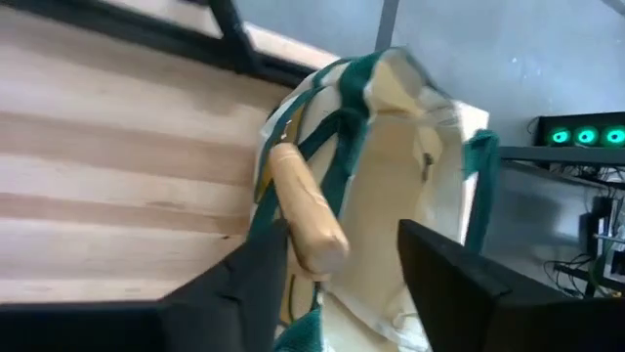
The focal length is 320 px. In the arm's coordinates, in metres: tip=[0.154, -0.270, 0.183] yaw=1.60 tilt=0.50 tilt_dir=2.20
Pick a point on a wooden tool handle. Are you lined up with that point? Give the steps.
Wooden tool handle: at (305, 207)
Spot straight below the gripper: (242, 179)
Error right in the image: about -0.013 m (measured parallel to the ground, though from here the point appears right of the landing spot)
Error up in the image: about 0.007 m (measured parallel to the ground, though from here the point appears below the landing spot)
Image right, in the arm's axes = (cos(yaw), sin(yaw)) = (cos(1.60), sin(1.60)) = (-0.029, 1.000)
Image up, in the arm's axes = (-sin(yaw), cos(yaw)) = (-1.000, -0.029)
Move = error right * image right + error up * image up = -0.013 * (-0.029, 1.000) + 0.007 * (-1.000, -0.029) = (-0.007, -0.013) m
New position = tip + move = (0.154, -0.270) + (-0.007, -0.013) = (0.147, -0.283) m
Distance to move = sqrt((-0.007)^2 + (-0.013)^2) = 0.015 m
Lined up (within 0.02 m)? 0.015 < 0.02, so yes
